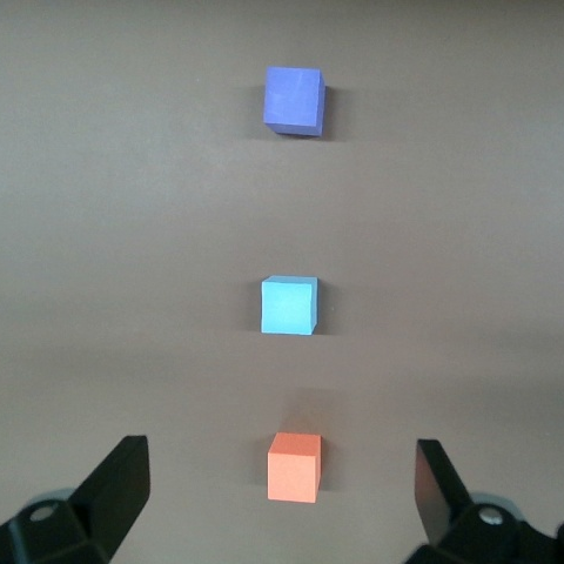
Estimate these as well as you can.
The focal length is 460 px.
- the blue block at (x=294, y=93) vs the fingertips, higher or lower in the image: Higher.
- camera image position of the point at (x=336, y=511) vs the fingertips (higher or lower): Lower.
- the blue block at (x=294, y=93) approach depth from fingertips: 0.363m.
